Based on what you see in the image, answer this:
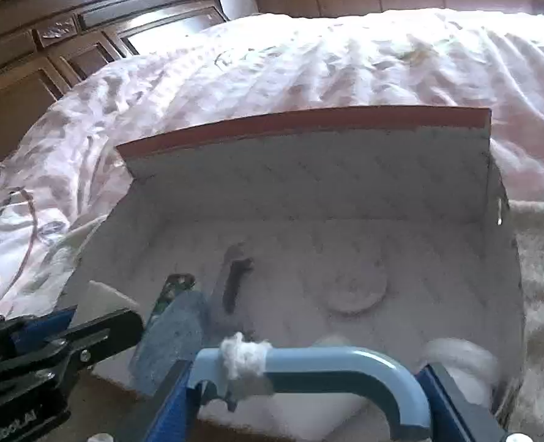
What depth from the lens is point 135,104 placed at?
68.8 cm

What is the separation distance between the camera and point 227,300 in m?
0.236

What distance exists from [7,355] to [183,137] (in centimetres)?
18.5

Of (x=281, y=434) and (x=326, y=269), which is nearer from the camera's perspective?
(x=281, y=434)

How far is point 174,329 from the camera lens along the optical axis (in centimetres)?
22.2

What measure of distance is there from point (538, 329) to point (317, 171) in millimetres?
169

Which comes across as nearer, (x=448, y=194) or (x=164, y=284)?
(x=448, y=194)

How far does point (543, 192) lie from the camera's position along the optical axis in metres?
0.225

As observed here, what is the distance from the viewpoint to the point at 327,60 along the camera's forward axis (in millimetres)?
476

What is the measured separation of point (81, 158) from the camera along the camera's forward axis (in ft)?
1.922

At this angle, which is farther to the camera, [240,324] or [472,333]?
[240,324]

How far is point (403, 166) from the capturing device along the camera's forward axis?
0.712ft

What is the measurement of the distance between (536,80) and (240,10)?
2088 mm

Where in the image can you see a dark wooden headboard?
(15, 35)

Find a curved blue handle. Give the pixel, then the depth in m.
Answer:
(322,365), 0.101 m

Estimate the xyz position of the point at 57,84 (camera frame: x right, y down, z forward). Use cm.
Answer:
(-65.3, -43.3, 95.1)

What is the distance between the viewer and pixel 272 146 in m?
0.243

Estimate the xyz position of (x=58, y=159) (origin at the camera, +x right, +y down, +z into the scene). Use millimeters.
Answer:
(-361, -114, 556)

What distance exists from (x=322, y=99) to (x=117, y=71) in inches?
20.79
